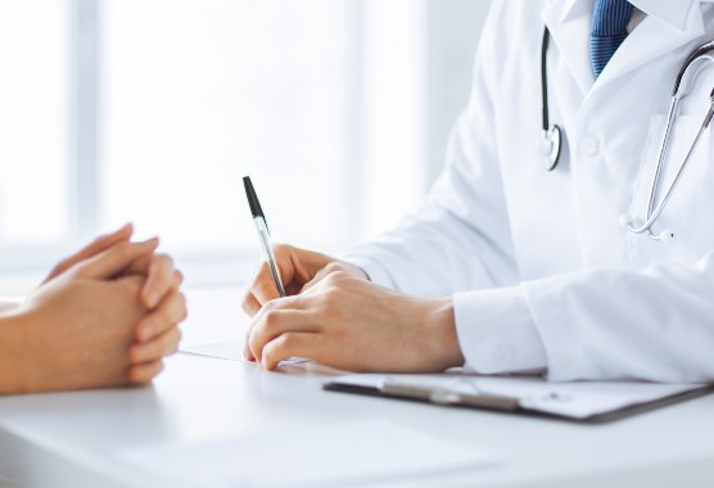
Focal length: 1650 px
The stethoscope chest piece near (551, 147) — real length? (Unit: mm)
44 mm.
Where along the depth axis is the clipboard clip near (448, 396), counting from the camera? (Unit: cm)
The depth is 116.9 cm.
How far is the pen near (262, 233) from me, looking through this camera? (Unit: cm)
Maybe 149.2 cm.
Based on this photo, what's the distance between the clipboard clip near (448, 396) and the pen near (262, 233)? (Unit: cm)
~37.5 cm
